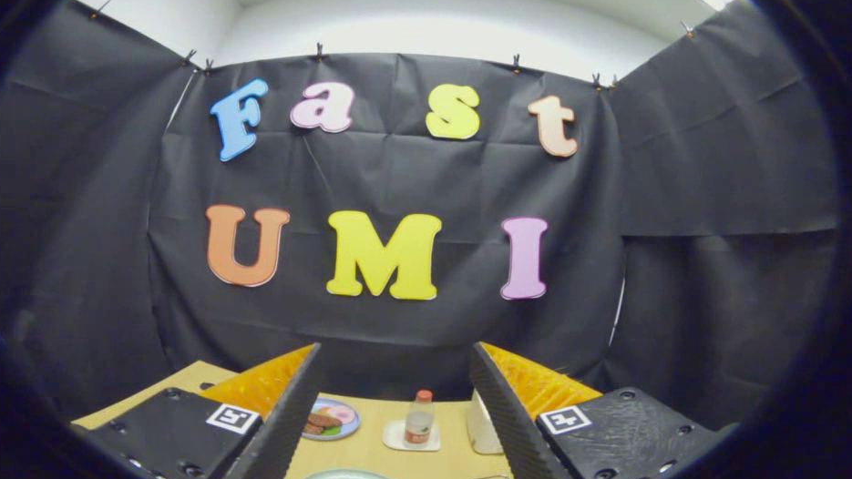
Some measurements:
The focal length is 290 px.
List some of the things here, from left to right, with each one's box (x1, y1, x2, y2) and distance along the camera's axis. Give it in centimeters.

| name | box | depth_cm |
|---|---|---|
| orange foam letter | [206, 205, 290, 287] | 88.3 |
| blue foam letter | [210, 78, 268, 162] | 94.7 |
| pink foam letter | [291, 82, 354, 133] | 96.2 |
| plate with food | [303, 397, 360, 441] | 57.1 |
| yellow foam letter | [326, 211, 442, 301] | 90.4 |
| bottle with red cap | [405, 390, 434, 446] | 45.8 |
| yellow foam letter | [426, 84, 479, 139] | 97.7 |
| pink foam letter | [500, 217, 548, 300] | 90.0 |

